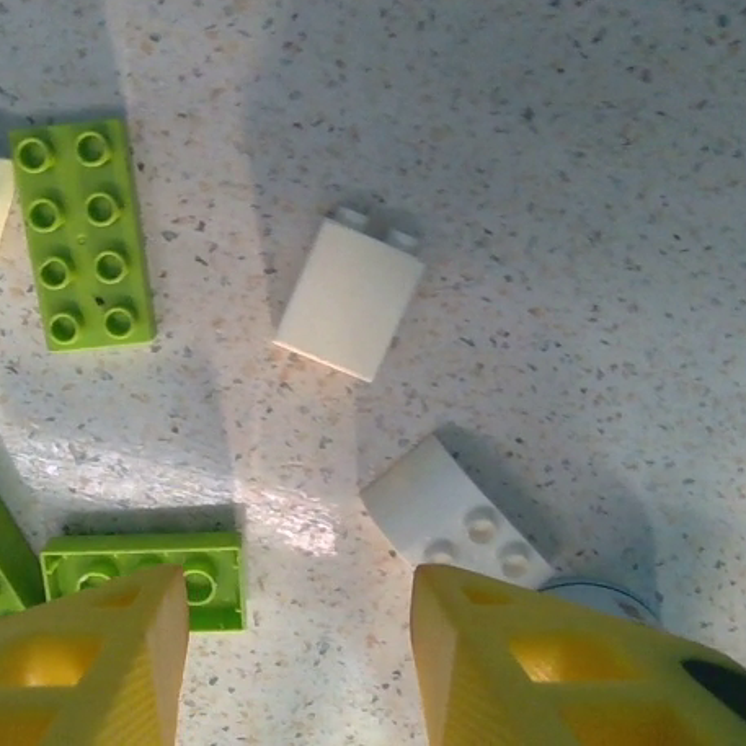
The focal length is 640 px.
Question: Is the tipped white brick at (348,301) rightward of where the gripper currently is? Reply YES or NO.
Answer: YES.

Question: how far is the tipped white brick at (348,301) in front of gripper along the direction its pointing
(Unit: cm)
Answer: About 10.1 cm.

